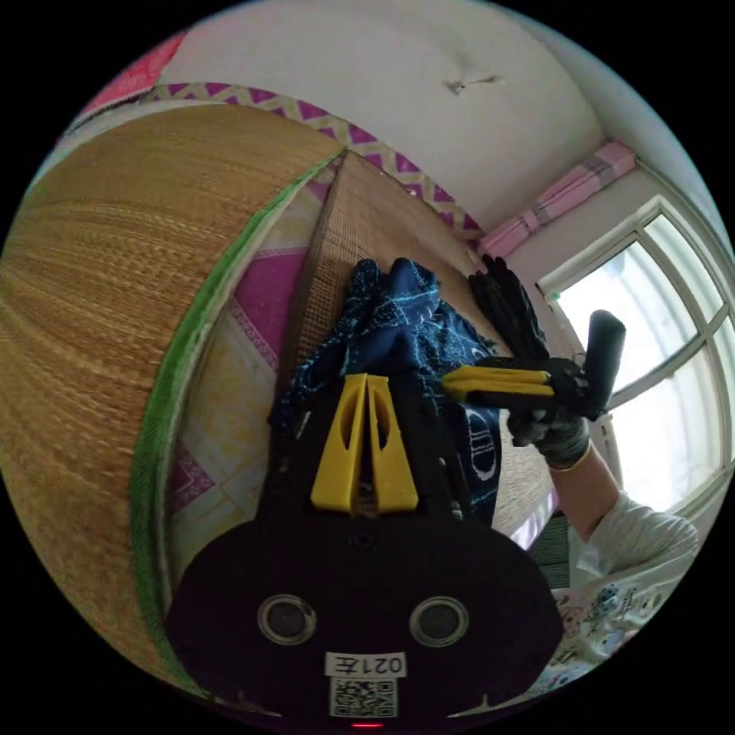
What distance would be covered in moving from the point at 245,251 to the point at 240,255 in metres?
0.012

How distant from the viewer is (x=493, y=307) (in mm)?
606

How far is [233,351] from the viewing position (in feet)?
0.513

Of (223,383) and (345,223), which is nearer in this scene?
(223,383)

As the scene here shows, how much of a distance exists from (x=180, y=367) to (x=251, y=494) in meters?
0.098

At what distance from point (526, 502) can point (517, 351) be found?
0.513 meters

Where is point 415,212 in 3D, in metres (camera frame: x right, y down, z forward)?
(0.203, -0.749, 0.831)

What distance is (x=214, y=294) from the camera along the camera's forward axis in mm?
139

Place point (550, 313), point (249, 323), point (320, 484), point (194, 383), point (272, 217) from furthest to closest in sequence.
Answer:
point (550, 313), point (272, 217), point (249, 323), point (194, 383), point (320, 484)

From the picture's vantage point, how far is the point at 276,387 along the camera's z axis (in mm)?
169

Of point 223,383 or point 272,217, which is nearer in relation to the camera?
point 223,383

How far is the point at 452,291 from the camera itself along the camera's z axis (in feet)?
1.769

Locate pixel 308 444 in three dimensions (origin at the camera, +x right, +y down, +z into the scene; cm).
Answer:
(-2.5, 2.7, 7.8)

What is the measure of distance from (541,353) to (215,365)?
875 mm

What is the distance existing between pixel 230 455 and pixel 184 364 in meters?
0.070

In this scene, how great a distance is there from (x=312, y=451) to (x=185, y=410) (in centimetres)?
11.4

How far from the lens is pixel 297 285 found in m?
0.222

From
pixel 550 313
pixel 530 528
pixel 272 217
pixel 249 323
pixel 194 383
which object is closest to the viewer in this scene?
pixel 194 383

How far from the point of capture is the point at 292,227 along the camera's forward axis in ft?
0.855

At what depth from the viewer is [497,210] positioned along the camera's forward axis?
55.07 inches

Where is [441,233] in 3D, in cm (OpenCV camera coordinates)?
(35.5, -71.0, 93.4)

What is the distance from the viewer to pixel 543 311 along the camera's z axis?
1.239 m

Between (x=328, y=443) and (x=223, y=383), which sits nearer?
(x=328, y=443)
